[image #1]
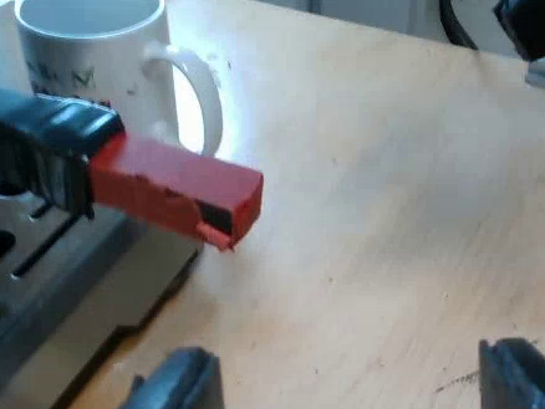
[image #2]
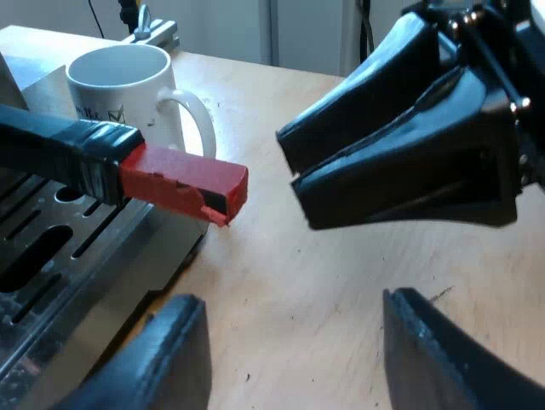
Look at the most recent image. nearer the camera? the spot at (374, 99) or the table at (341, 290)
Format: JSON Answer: {"estimate": "spot at (374, 99)"}
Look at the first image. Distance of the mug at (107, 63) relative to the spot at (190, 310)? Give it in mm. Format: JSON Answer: {"estimate_mm": 137}
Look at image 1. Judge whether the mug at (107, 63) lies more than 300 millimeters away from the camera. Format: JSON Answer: {"estimate": true}
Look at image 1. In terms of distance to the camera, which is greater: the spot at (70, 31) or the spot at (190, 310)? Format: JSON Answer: {"estimate": "spot at (70, 31)"}
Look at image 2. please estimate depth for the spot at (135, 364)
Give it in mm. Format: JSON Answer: {"estimate_mm": 86}
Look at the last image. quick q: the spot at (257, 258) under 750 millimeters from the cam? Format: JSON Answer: {"estimate": true}
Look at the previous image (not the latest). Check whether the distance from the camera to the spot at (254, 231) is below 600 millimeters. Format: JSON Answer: {"estimate": true}
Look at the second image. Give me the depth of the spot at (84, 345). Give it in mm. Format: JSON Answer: {"estimate_mm": 269}
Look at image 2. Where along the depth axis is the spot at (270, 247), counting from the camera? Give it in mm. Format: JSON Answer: {"estimate_mm": 380}
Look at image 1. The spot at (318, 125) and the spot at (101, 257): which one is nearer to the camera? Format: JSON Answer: {"estimate": "spot at (101, 257)"}
